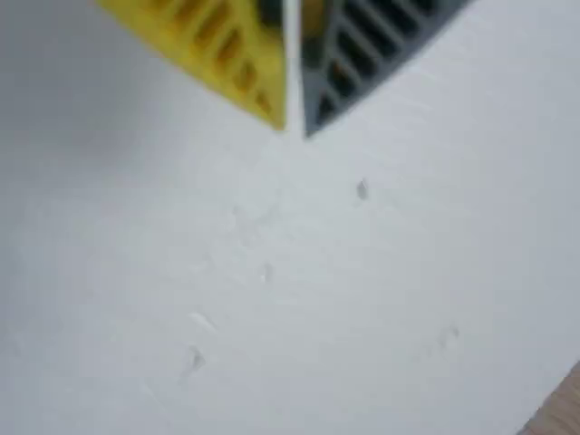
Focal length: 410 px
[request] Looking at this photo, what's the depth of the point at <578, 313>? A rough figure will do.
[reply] Depth: 19 cm.
